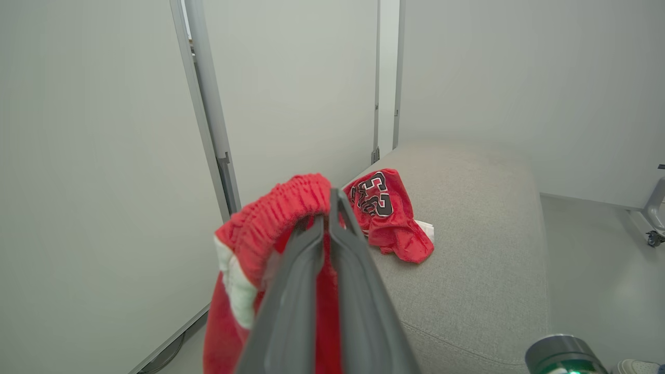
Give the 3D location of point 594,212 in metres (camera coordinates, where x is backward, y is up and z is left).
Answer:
(-1.191, -0.163, -1.279)

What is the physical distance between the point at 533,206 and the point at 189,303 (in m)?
0.957

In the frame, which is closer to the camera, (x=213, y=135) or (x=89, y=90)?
(x=89, y=90)

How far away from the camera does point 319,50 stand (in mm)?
980

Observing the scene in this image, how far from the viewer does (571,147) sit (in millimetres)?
1156

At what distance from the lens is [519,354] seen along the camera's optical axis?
332 millimetres

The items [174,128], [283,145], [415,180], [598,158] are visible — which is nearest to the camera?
[174,128]

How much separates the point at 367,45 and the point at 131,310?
140.4 cm

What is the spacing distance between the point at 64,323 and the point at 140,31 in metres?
0.595

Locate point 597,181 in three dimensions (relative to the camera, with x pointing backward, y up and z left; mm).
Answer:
(-1166, -12, -1271)

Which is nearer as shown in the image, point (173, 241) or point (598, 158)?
point (173, 241)

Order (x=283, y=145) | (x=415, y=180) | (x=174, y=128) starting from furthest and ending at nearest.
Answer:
(x=283, y=145), (x=415, y=180), (x=174, y=128)

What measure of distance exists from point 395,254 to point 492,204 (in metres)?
0.327

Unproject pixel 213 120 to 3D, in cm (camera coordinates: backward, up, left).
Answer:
(-66.8, 15.5, 31.7)

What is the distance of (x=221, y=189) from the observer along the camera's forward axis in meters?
0.728

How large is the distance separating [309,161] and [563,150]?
3.943 ft

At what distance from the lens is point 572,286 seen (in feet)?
2.650

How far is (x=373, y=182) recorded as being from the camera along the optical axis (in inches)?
19.19

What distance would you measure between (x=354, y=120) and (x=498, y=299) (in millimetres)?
1087

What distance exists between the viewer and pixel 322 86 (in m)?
1.045

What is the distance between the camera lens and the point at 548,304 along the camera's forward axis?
394 mm

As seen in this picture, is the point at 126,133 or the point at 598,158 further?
the point at 598,158

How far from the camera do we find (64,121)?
1.375ft
